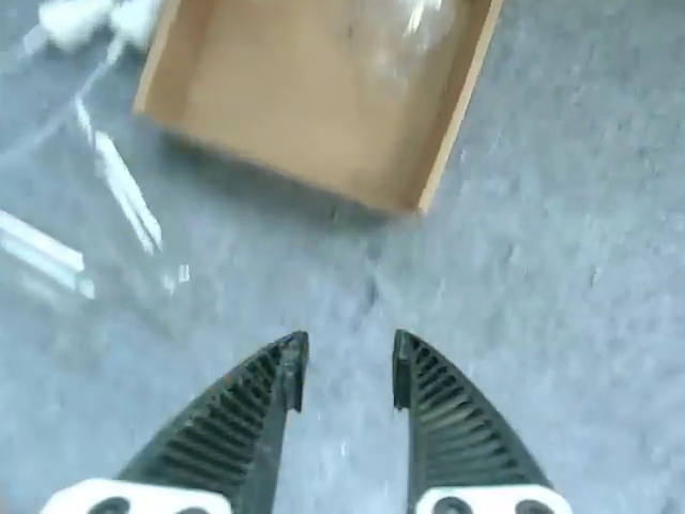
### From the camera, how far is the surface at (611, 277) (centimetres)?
28.8 centimetres

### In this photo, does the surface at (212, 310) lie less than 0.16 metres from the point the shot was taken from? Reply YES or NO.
NO

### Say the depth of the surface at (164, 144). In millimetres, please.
274 millimetres

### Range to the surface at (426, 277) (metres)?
0.282 metres

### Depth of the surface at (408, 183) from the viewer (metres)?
0.280 metres

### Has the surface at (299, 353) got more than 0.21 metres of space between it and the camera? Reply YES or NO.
NO

